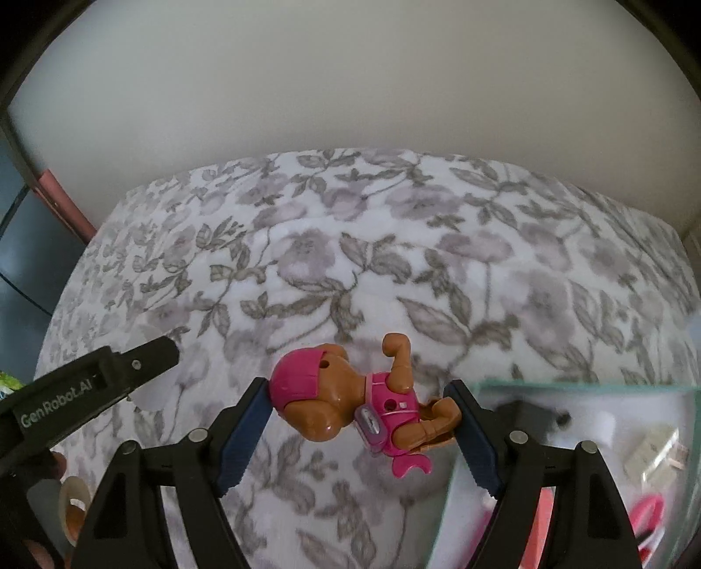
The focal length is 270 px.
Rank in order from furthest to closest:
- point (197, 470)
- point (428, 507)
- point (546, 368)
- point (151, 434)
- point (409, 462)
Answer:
point (151, 434) > point (546, 368) > point (428, 507) > point (409, 462) > point (197, 470)

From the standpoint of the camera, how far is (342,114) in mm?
302

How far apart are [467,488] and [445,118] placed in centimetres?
38.7

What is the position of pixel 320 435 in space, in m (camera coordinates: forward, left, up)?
(0.091, 0.013, -0.047)

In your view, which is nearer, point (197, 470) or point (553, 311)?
point (197, 470)

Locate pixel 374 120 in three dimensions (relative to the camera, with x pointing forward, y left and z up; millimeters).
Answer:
(300, -26, 255)

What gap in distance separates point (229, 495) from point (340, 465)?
0.10m

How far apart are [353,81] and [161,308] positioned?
36.3 centimetres

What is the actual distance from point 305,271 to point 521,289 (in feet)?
0.59

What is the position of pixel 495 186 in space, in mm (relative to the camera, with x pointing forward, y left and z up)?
(248, -155, 135)

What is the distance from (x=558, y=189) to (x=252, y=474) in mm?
425

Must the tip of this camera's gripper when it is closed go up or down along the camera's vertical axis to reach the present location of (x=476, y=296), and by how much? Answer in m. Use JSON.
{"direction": "up", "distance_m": 0.045}

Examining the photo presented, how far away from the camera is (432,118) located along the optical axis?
0.903 ft

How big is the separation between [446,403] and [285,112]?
1.377 feet

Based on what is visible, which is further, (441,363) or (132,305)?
(132,305)

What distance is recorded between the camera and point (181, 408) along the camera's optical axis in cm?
19.4

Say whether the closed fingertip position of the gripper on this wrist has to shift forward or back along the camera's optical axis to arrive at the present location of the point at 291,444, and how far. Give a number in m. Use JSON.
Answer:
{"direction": "forward", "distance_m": 0.041}

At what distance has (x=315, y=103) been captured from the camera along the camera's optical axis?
0.971ft

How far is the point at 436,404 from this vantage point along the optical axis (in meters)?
0.09

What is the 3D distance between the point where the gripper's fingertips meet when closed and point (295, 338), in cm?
9.4

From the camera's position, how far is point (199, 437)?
0.219ft

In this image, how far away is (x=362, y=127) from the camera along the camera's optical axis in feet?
1.02

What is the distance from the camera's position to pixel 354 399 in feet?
0.33

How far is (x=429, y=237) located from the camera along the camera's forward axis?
22.9 centimetres

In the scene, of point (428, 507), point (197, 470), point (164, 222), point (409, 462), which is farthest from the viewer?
point (164, 222)

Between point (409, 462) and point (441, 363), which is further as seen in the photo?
point (441, 363)

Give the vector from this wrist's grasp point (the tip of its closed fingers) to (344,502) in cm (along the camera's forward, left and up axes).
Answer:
(1.7, 0.9, -9.3)
